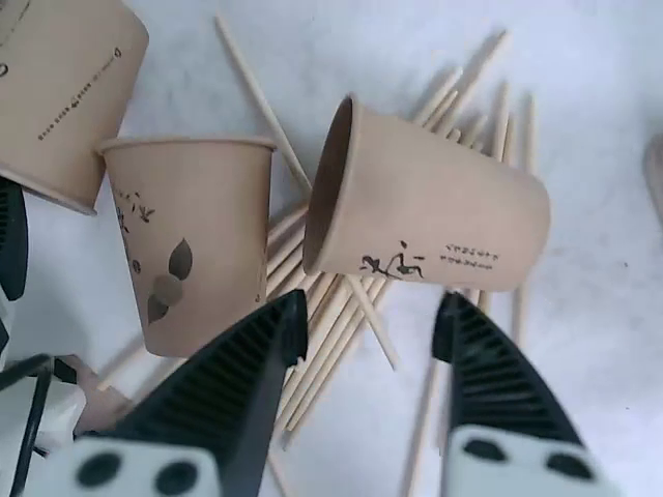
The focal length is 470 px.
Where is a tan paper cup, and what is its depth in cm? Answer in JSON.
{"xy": [410, 206], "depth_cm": 15.7}
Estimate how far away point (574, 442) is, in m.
0.079
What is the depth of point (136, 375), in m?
0.265
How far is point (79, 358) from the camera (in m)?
0.266
